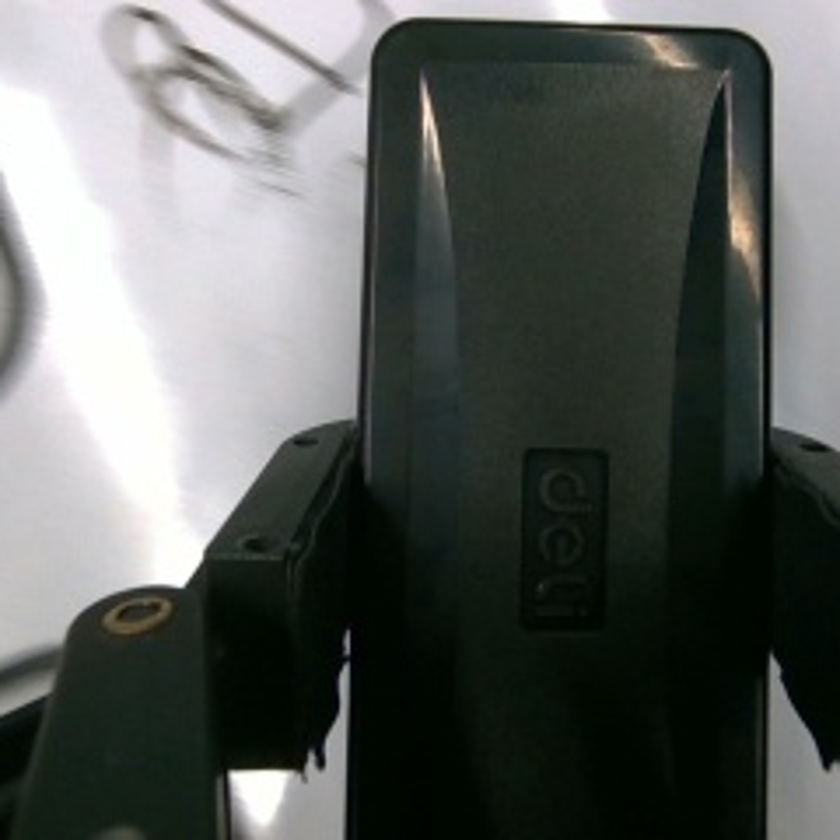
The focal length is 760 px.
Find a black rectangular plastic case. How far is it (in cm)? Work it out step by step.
Pixel: (561, 593)
Endpoints: (363, 429), (765, 437)
Apparent size = sqrt((765 - 363)**2 + (437 - 429)**2) = 402 px
Physical size ~ 4.2 cm
Distance = focal length * physical size / apparent size = 760 * 4.2 / 402 = 7.9 cm
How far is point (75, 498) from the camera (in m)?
0.114
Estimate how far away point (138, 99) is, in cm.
11.8
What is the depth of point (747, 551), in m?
0.078
